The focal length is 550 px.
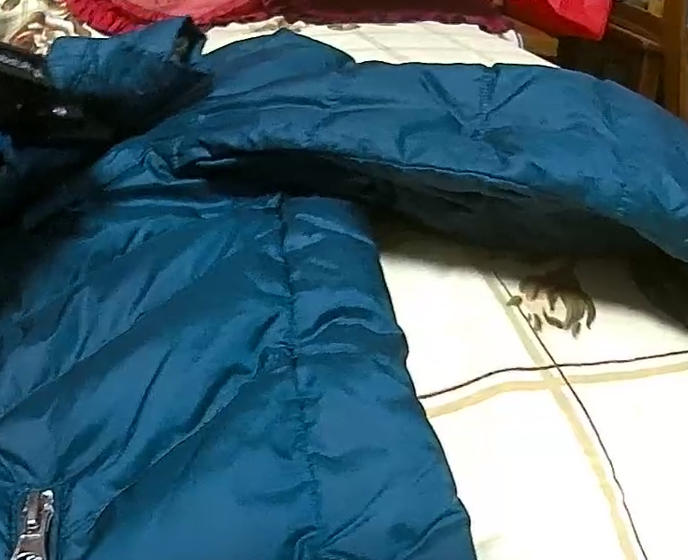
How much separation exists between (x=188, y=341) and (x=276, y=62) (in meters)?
0.214

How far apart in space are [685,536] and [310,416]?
0.455 feet

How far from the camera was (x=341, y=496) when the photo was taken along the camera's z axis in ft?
0.395

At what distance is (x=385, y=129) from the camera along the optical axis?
0.701ft

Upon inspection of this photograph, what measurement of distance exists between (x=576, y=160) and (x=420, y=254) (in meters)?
0.086

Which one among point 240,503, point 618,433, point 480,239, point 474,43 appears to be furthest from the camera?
point 474,43

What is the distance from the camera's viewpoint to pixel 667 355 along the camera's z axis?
0.710 feet

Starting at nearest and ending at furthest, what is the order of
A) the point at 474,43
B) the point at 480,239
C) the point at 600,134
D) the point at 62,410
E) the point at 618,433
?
the point at 62,410, the point at 618,433, the point at 600,134, the point at 480,239, the point at 474,43

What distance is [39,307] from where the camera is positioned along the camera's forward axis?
191mm

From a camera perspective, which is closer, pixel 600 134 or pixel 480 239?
pixel 600 134

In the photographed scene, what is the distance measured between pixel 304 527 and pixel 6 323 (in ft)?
0.481

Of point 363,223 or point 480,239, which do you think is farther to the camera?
point 480,239

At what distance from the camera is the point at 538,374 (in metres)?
0.200

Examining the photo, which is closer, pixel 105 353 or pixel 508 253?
pixel 105 353

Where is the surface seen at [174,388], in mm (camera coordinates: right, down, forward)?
(-47, 30, 146)

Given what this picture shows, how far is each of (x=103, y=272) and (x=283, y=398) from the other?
3.88 inches

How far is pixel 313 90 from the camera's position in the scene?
233mm

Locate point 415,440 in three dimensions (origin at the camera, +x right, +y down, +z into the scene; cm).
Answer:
(1.8, 3.8, 13.1)

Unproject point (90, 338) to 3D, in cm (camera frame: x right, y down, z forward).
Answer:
(-8.4, 1.7, 16.8)

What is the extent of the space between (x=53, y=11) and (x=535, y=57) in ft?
2.722

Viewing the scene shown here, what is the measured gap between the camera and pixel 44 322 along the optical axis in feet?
0.590

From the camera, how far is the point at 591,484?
16.4 centimetres

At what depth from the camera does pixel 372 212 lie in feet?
0.773
